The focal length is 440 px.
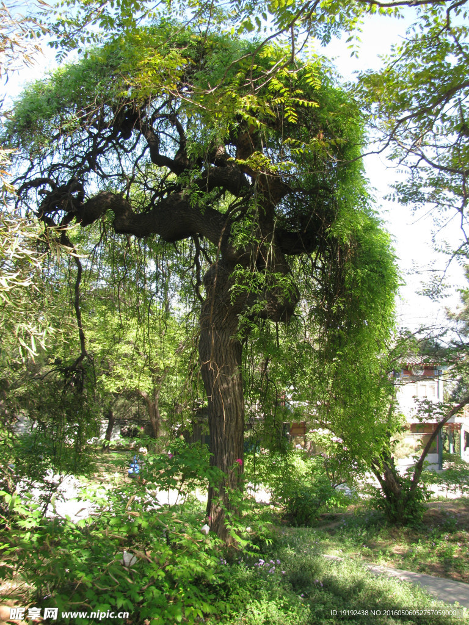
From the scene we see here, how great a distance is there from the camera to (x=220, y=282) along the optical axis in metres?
4.84

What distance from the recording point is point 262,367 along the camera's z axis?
5.09m

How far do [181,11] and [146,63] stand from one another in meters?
1.23

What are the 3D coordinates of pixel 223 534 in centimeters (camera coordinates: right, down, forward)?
(-11, 212, 421)

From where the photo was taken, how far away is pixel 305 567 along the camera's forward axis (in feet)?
14.3

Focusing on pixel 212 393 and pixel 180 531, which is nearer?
pixel 180 531

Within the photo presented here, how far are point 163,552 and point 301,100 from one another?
4.14 m

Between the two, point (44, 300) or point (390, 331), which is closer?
point (44, 300)

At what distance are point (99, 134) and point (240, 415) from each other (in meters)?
3.86

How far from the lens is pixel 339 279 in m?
4.83

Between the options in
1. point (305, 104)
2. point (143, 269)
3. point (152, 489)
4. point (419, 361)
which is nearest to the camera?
point (152, 489)

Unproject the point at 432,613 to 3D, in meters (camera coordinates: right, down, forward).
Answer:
(1.61, 2.45, 3.58)

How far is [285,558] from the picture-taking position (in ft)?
14.9

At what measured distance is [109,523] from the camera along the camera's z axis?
2.82m

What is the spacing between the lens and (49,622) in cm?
257

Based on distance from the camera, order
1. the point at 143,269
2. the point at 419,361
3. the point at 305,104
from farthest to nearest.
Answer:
the point at 419,361
the point at 143,269
the point at 305,104

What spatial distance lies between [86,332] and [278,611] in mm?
8564

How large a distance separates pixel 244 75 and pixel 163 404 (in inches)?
462

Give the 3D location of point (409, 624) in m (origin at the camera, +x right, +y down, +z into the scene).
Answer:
(1.36, 2.43, 3.43)

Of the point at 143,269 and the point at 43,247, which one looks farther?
the point at 143,269

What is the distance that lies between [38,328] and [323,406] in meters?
3.03

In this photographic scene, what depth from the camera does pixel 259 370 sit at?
5.46 m

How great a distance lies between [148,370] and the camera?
11797mm
